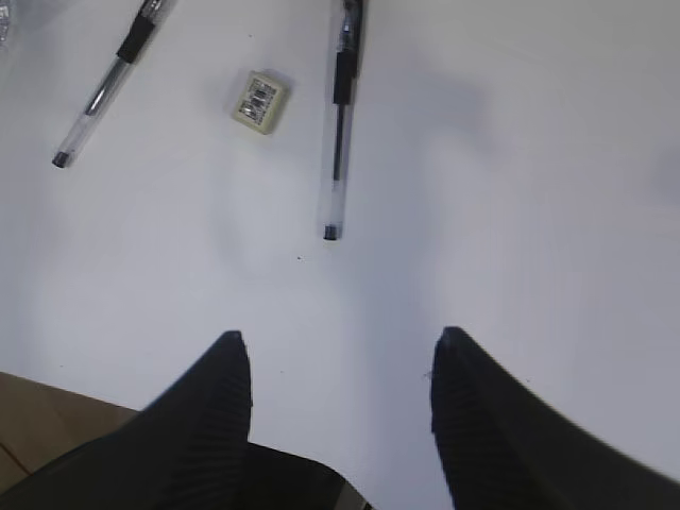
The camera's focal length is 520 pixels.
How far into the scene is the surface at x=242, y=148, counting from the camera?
13.0 in
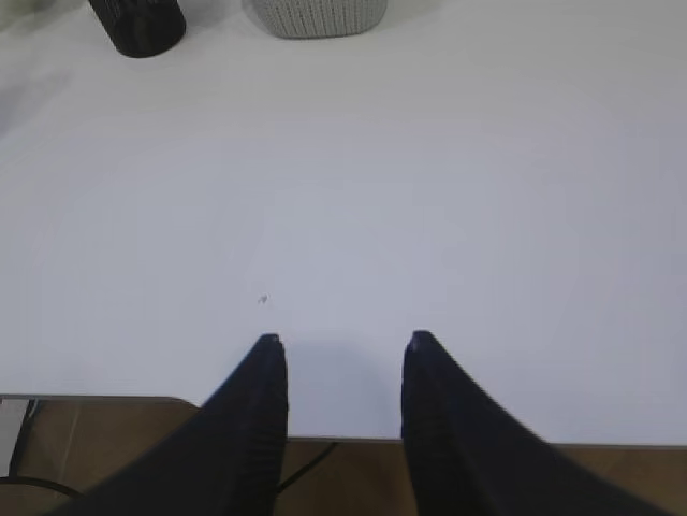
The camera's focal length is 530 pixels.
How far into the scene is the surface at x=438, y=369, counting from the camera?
3.9 in
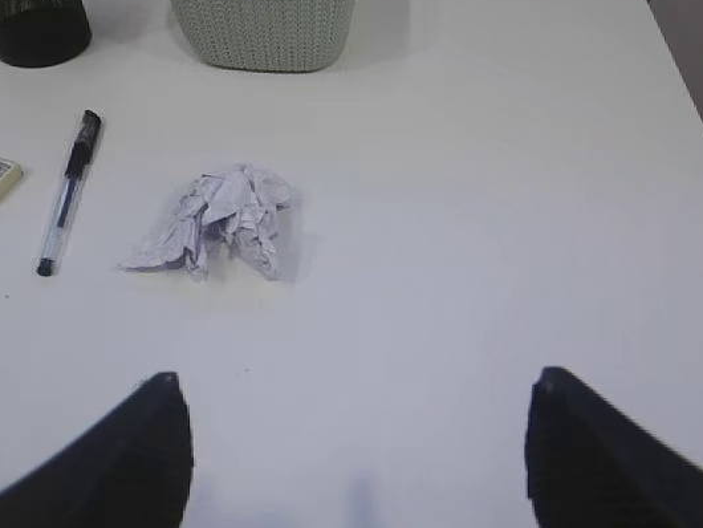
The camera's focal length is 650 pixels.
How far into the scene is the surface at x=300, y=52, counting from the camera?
20.5 in
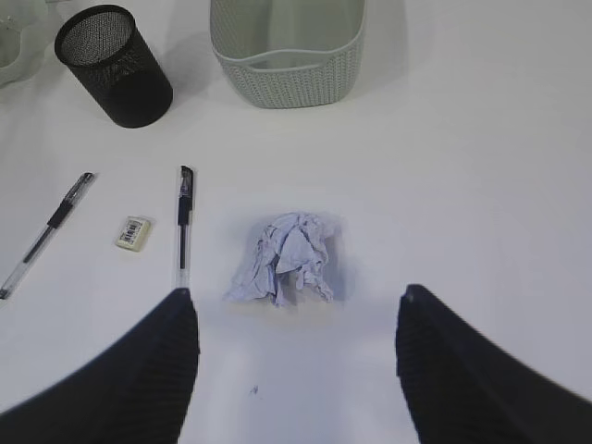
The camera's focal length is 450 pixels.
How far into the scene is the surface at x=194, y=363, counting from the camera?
4.6 in
